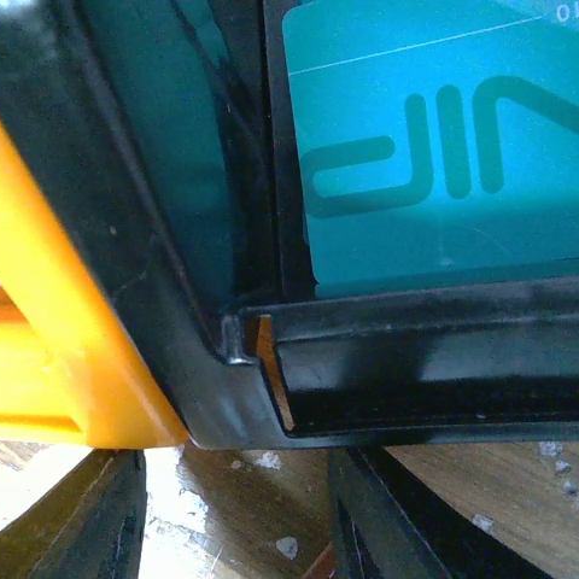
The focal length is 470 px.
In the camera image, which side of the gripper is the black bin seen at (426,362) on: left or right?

right

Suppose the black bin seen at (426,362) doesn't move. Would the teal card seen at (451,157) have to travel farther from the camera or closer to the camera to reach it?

closer

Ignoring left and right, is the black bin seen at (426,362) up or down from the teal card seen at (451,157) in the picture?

down

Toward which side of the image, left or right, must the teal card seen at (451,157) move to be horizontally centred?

left

